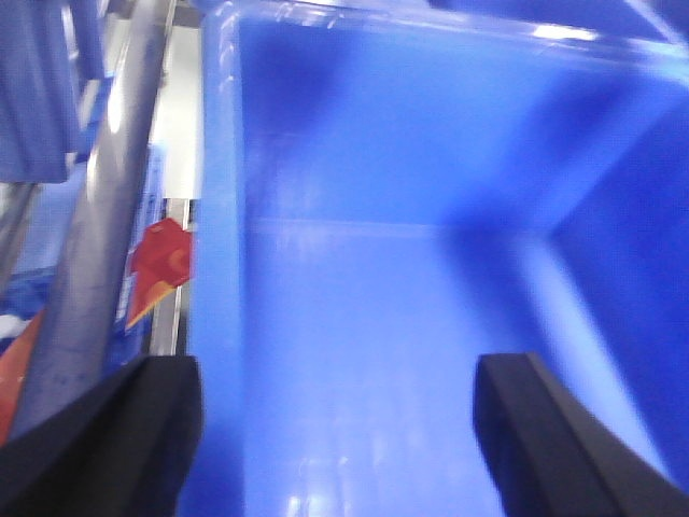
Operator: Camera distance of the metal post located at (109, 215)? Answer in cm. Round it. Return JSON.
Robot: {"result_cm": 38}
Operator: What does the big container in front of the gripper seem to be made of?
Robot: Plastic
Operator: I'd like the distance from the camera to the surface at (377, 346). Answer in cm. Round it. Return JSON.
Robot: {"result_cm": 38}
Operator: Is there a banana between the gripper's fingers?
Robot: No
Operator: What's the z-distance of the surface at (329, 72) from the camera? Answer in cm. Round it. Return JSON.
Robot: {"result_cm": 33}
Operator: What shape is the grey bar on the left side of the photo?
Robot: Long and straight
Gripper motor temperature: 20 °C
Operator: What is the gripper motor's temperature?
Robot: 20 °C
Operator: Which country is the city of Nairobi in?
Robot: Kenya
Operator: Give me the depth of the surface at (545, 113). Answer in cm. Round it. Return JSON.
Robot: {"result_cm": 37}
